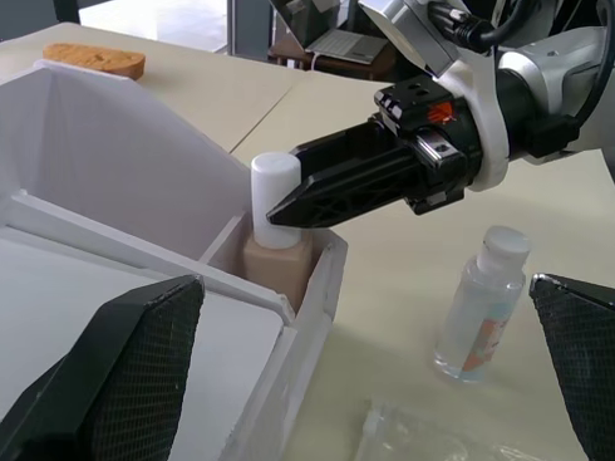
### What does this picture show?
It shows a robot arm at a white box on a pale table, with its black fingers at a white-capped bottle in the box's corner compartment.

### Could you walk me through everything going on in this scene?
A robot arm with black fingers reaches in from the upper right to a peach-coloured bottle with a white cap, which sits in a corner compartment of a white box. A clear bottle with a white cap and a clear plastic bag or wrapper are on the pale table beside it. Farther back there are a brown oblong object and an open laptop, and two dark textured gripper fingers show at the lower edges of the view.

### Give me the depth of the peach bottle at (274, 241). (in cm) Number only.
24.8

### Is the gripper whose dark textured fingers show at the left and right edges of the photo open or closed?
It is open.

